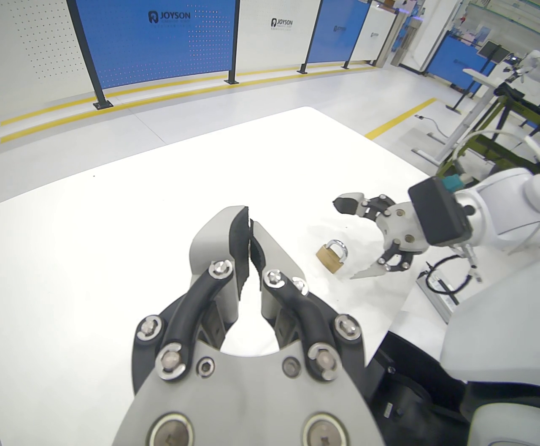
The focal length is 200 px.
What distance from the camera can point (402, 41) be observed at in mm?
4084

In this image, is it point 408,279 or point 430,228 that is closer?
point 430,228

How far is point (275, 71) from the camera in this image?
111.06 inches

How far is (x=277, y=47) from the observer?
2543 millimetres

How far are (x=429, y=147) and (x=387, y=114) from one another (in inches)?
28.17

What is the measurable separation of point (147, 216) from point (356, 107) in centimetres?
306.3

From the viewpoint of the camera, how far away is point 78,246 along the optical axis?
0.31 metres

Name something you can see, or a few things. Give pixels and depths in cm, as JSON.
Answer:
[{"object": "white table", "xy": [126, 211], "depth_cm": 36.5}]

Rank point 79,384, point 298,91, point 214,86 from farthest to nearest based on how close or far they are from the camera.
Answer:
point 298,91 → point 214,86 → point 79,384

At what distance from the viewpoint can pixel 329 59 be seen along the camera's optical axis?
330.5 centimetres

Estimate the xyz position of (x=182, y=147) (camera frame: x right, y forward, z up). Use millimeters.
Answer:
(-183, 502, 196)

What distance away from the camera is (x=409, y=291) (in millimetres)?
352

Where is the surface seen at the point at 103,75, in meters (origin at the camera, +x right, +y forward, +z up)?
(-1.266, 1.556, 1.245)

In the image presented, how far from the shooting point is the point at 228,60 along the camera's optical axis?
2214 millimetres

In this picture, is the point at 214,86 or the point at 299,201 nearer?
the point at 299,201

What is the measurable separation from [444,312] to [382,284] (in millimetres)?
1015

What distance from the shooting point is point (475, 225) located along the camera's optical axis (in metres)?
0.23

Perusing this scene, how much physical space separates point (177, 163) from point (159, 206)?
13.4 cm
